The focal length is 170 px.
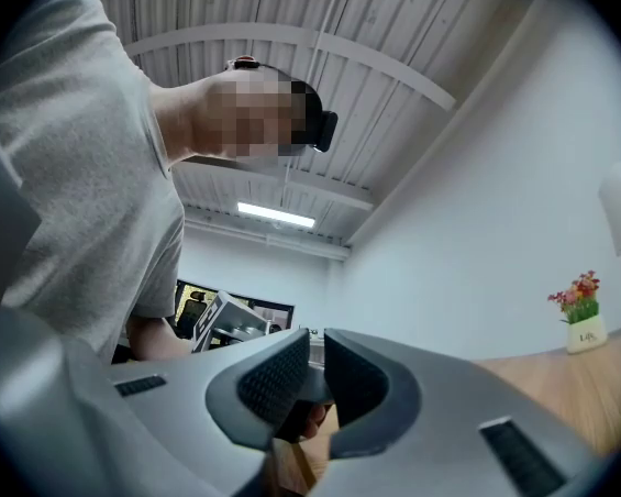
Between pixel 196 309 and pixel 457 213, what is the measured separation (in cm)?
390.9

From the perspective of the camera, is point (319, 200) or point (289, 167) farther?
point (319, 200)

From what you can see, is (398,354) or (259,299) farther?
(259,299)

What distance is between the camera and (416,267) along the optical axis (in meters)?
1.459

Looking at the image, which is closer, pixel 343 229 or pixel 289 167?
pixel 289 167

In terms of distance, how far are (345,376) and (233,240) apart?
3.720m

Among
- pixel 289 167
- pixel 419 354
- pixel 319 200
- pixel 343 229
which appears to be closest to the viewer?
pixel 419 354

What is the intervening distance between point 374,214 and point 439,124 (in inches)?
57.39

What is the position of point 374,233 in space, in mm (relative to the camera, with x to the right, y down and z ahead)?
(964, -226, 2396)

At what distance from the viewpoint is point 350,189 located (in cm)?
236.1

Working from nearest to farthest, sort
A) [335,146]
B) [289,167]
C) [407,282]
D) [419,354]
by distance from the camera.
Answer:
[419,354], [407,282], [335,146], [289,167]

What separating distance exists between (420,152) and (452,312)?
161.4 centimetres

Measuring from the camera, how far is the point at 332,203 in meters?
2.773

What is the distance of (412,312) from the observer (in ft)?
4.419

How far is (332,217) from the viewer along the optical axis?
308.7cm

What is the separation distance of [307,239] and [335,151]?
5.488 feet

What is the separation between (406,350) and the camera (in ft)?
0.218

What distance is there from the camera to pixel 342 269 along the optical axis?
3241 mm

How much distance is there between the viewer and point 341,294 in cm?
301.8

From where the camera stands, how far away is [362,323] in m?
2.114

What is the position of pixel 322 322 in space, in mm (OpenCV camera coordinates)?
(239, 1502, 3163)

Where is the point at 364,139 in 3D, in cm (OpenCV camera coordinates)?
(63.7, -131.6, 171.9)

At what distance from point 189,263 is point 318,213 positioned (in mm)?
2853
